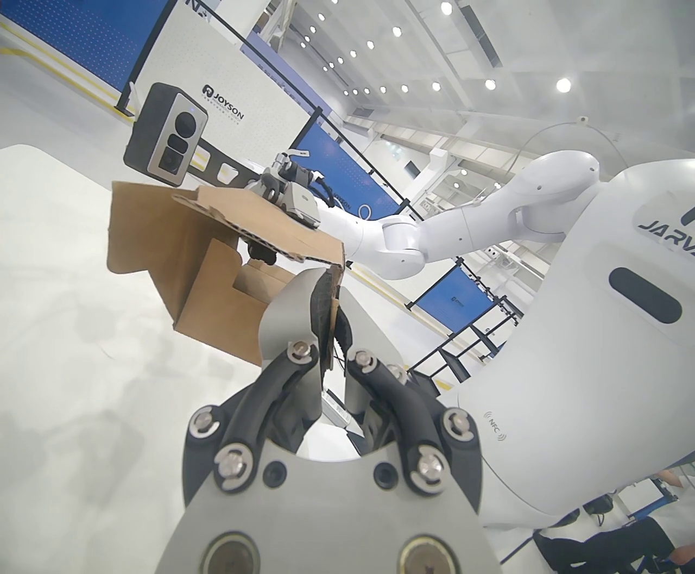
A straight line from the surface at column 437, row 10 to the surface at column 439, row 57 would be 81.3cm long.
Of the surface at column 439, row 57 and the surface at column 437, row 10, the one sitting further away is the surface at column 439, row 57.
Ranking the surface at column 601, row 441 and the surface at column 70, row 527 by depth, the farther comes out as the surface at column 601, row 441.
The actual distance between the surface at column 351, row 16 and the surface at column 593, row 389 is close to 672.3cm.
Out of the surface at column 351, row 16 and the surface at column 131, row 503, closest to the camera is the surface at column 131, row 503.
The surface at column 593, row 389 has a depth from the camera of 25.7cm.
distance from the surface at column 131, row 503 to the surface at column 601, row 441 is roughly 47.5cm
